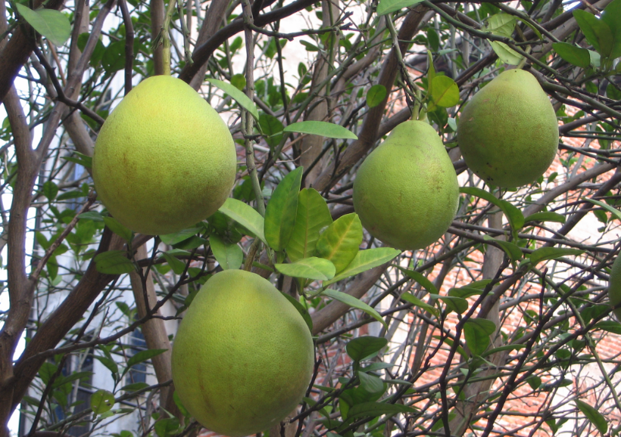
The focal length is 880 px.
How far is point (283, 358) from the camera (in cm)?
88.3
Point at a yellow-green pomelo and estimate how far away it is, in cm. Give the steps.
Pixel: (241, 354)
Edges: (240, 436), (243, 270)
Span in the image = √((243 - 240)² + (436 - 270)²) = 166 px
Real span ≈ 17.0 cm
Depth = focal length × real span / span in the image = 880 × 17.0 / 166 = 90.1 cm
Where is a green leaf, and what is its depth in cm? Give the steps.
Pixel: (282, 210)
Edges: (273, 248), (298, 167)
Span in the image = √((298 - 273)² + (248 - 167)²) = 85 px
Real span ≈ 9.2 cm
Depth = focal length × real span / span in the image = 880 × 9.2 / 85 = 95.2 cm
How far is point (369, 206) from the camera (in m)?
1.073
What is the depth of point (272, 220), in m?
0.948
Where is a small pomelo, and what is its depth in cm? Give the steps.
Pixel: (163, 159)
Edges: (154, 233), (173, 77)
Span in the image = √((173 - 154)² + (233 - 77)²) = 157 px
Real span ≈ 15.7 cm
Depth = focal length × real span / span in the image = 880 × 15.7 / 157 = 88.0 cm
